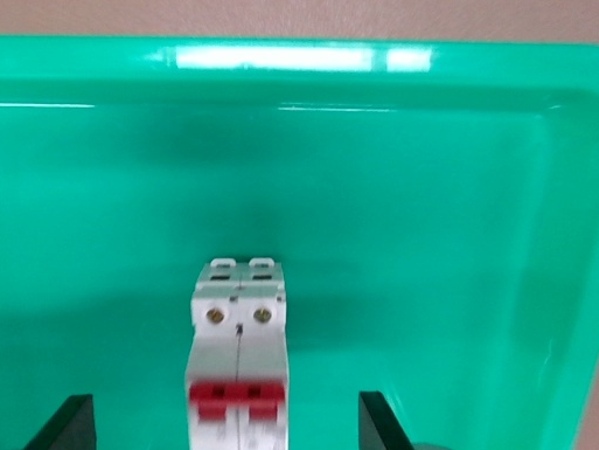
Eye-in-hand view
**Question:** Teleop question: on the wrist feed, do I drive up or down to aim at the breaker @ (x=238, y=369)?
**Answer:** Up

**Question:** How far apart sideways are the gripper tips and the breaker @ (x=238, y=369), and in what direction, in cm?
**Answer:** Right by 0.5 cm

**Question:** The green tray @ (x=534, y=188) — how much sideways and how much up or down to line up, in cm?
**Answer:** Right by 13.2 cm, up by 7.6 cm

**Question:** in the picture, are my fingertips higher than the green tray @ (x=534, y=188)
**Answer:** No

